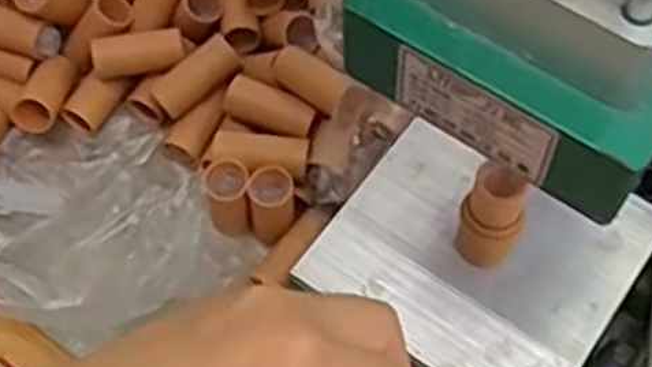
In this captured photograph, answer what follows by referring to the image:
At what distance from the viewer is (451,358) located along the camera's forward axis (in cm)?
39.7

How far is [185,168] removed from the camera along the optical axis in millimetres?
497

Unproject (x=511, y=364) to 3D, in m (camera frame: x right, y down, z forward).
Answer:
(0.075, 0.074, 0.395)

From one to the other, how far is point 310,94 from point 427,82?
203 mm

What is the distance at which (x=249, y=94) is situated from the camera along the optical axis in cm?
47.5

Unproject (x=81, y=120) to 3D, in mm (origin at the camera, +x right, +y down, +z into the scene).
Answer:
(-126, -32, 496)

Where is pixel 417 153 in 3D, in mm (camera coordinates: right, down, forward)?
(42, -14, 440)

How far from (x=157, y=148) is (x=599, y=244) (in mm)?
225

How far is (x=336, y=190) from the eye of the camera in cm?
45.0

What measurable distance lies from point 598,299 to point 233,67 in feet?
0.687

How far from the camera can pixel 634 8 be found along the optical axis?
0.750 feet

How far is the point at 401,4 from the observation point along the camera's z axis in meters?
0.266

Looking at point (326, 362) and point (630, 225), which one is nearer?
point (326, 362)

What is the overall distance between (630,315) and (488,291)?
0.077m

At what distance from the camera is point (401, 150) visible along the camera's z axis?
0.443 metres

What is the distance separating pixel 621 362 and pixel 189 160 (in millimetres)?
229

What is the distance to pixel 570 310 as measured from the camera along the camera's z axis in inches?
16.02

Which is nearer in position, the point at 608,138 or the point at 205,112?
the point at 608,138

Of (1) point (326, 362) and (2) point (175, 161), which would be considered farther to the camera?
(2) point (175, 161)

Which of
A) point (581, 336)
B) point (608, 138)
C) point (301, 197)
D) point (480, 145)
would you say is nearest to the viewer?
point (608, 138)

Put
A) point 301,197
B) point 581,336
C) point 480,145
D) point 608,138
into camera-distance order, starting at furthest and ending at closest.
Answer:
1. point 301,197
2. point 581,336
3. point 480,145
4. point 608,138

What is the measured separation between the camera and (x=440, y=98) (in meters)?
0.272

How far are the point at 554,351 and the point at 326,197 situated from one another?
12.3 cm
